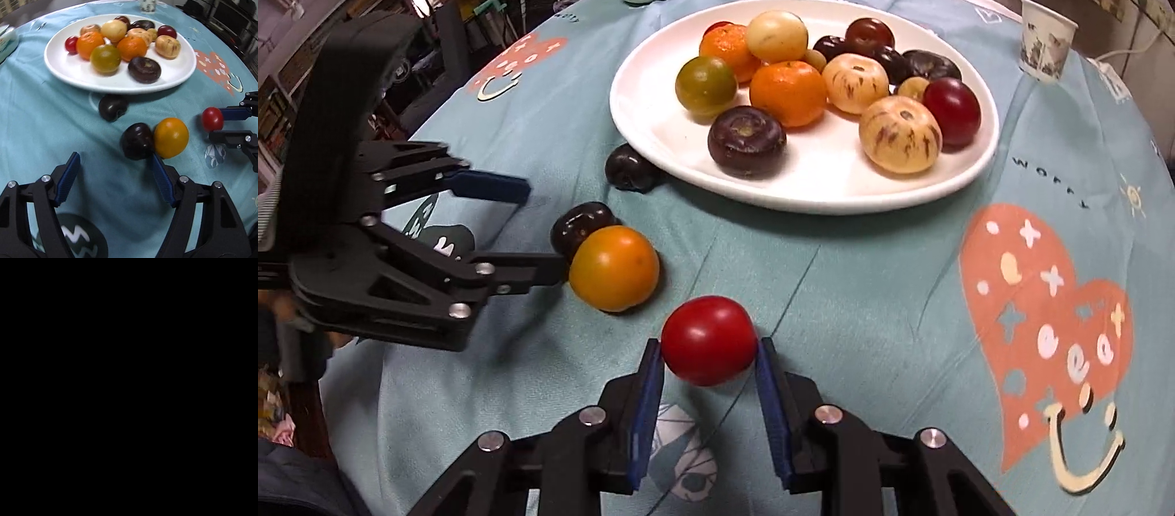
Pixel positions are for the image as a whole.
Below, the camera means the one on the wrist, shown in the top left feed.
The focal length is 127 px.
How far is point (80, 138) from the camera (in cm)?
13.4
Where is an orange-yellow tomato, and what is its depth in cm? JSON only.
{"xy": [171, 139], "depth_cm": 11.0}
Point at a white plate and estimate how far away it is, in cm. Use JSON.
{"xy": [81, 72], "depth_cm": 16.7}
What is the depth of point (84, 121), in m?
0.140
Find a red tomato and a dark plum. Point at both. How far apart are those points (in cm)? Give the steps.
Red tomato: pixel (212, 118), depth ≈ 10.9 cm
Dark plum: pixel (136, 140), depth ≈ 11.2 cm
Difference across the image ≈ 9.0 cm
Depth difference = 11.2 - 10.9 = 0.3 cm
Straight-line distance = √(difference across the image² + depth difference²) = √(9.0² + 0.3²) = 9.0 cm
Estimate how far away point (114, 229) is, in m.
0.092
